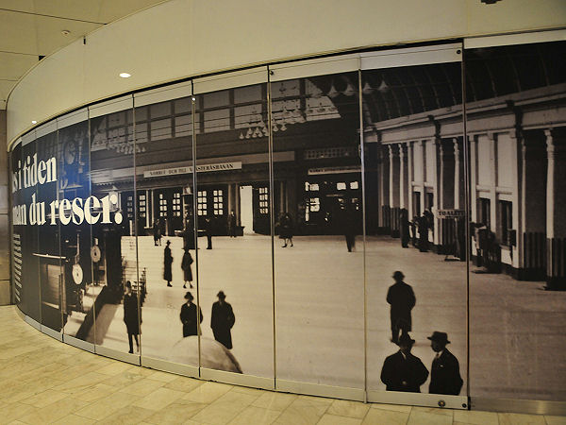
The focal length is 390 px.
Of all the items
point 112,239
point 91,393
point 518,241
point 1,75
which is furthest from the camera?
point 1,75

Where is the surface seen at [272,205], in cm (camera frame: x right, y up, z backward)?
(-11, 7, -406)

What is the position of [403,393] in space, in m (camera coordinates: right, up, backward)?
(1.14, -1.71, -3.67)

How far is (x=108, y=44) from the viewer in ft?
16.4

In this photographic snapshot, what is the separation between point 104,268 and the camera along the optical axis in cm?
520

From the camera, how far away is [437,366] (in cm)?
360

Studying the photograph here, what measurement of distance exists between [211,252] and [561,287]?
11.1 ft

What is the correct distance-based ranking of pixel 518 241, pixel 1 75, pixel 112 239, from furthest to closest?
pixel 1 75
pixel 112 239
pixel 518 241

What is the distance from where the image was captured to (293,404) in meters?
3.71

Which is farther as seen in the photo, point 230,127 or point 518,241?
point 230,127

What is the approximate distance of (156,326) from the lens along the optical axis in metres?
4.66

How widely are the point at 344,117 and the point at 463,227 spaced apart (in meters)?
1.53

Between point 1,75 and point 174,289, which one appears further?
point 1,75

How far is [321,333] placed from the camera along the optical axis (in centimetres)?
386

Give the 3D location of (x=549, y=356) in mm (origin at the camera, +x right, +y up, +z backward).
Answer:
(2372, -1280, -3449)

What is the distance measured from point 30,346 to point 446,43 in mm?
6839

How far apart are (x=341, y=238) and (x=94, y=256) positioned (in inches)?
138

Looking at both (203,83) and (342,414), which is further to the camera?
(203,83)

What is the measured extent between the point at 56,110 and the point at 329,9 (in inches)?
172

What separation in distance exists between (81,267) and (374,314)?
13.7 feet

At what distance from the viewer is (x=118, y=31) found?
192 inches

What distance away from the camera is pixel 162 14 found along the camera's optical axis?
450 centimetres

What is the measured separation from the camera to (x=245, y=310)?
13.6ft
